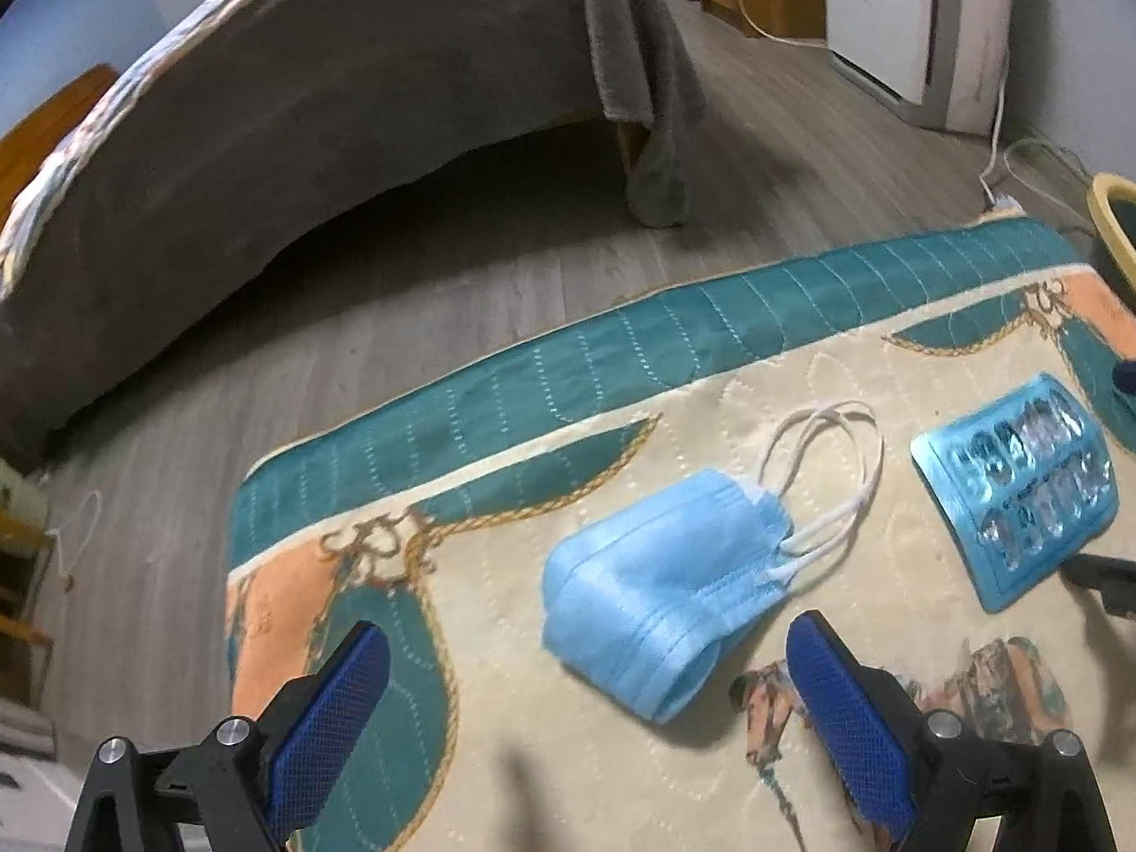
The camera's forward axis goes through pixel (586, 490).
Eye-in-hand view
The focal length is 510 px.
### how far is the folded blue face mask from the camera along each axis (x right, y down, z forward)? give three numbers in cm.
2.0, 2.4, 13.4

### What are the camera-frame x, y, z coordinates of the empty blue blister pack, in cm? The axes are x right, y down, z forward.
15.3, 0.3, 13.4

